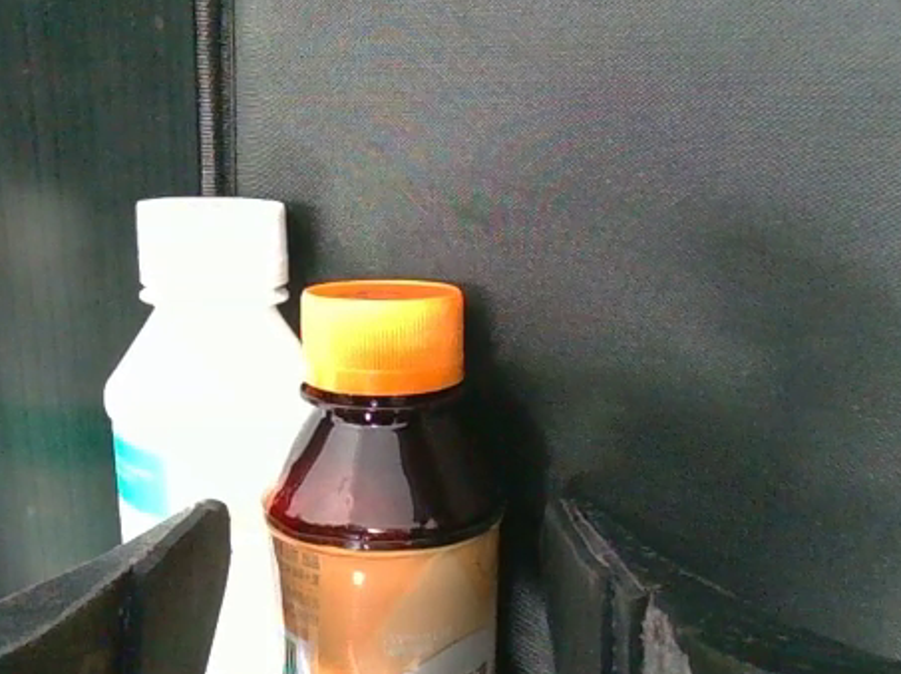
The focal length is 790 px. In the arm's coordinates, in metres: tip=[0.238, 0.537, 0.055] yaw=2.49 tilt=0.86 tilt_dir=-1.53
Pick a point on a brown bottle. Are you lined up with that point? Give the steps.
Brown bottle: at (382, 615)
Going straight down, the gripper lands at: (384, 512)
Offset right in the picture: about 0.013 m
Offset up in the picture: about -0.009 m
Picture right, in the arm's axes = (cos(yaw), sin(yaw)) = (cos(2.49), sin(2.49)) = (-0.795, 0.606)
Picture up, in the arm's axes = (-sin(yaw), cos(yaw)) = (-0.606, -0.795)
Move = offset right * picture right + offset up * picture up = 0.013 * (-0.795, 0.606) + (-0.009) * (-0.606, -0.795) = (-0.005, 0.015) m
Goal = tip + move = (0.238, 0.537) + (-0.005, 0.015) = (0.233, 0.552) m
Distance to move = sqrt((-0.005)^2 + 0.015^2) = 0.016 m
Lined up (within 0.02 m)? 0.016 < 0.02, so yes
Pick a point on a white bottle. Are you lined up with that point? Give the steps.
White bottle: at (197, 418)
Going straight down, the gripper lands at: (384, 512)
Offset right in the picture: about -0.031 m
Offset up in the picture: about 0.018 m
Picture right, in the arm's axes = (cos(yaw), sin(yaw)) = (cos(2.49), sin(2.49)) = (-0.795, 0.606)
Picture up, in the arm's axes = (-sin(yaw), cos(yaw)) = (-0.606, -0.795)
Move = offset right * picture right + offset up * picture up = -0.031 * (-0.795, 0.606) + 0.018 * (-0.606, -0.795) = (0.014, -0.033) m
Goal = tip + move = (0.238, 0.537) + (0.014, -0.033) = (0.252, 0.504) m
Distance to move = sqrt(0.014^2 + (-0.033)^2) = 0.036 m
Lined up (within 0.02 m)? 0.036 >= 0.02, so no
